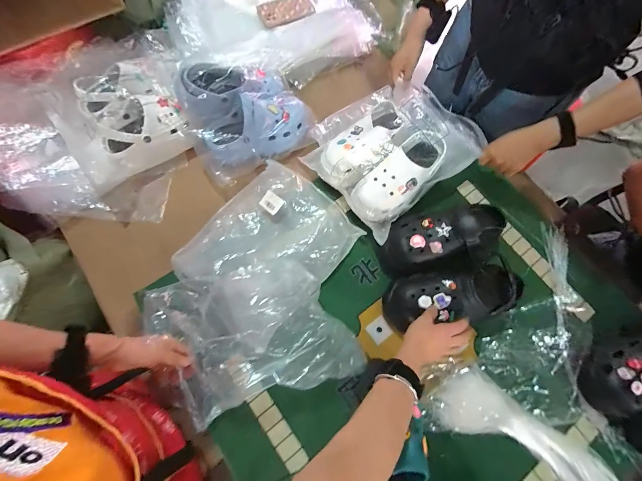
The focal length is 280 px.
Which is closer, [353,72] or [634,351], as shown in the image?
[634,351]

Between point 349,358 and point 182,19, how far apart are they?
3.056ft

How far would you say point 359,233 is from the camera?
2.092ft

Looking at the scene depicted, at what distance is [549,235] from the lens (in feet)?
2.19

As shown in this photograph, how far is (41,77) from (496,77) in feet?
3.51

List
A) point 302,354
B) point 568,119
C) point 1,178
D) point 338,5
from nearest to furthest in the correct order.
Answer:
point 302,354 < point 568,119 < point 1,178 < point 338,5

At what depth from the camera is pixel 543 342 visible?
56.9 centimetres

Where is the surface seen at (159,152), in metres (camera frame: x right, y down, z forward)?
(-0.385, -0.209, 0.665)

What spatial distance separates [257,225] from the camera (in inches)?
24.97

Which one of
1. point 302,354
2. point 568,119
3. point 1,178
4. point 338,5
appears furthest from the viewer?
point 338,5

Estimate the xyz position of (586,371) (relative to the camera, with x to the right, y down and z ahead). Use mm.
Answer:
(545, 270, 579)

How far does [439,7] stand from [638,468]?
3.432 ft

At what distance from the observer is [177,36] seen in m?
0.76

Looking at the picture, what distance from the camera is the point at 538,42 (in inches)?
21.63

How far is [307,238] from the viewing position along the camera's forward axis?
0.60 metres

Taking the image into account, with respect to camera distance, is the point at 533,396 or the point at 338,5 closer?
the point at 533,396

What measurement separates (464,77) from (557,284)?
523mm

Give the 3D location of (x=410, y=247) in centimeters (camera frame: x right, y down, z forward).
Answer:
(18.3, 1.4, 57.3)

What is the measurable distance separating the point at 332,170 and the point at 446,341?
409 mm

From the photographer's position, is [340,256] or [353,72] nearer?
[340,256]

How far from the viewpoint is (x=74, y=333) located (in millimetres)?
385

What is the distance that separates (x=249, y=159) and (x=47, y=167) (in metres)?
0.44

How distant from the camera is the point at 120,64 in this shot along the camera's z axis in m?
0.63
